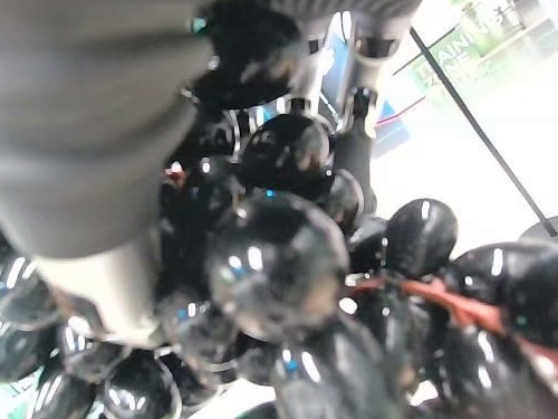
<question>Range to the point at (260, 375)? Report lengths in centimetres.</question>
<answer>Approx. 9.7 cm.</answer>
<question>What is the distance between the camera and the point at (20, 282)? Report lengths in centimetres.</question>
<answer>Approx. 9.4 cm.</answer>
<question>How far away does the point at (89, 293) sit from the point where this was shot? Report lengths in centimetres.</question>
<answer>Approx. 8.0 cm.</answer>
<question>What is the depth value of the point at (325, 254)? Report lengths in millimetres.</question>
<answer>Approx. 89 mm.</answer>
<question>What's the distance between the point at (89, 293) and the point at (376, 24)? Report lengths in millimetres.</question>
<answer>Approx. 135 mm.</answer>
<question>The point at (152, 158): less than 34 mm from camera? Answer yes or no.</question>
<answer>No.</answer>
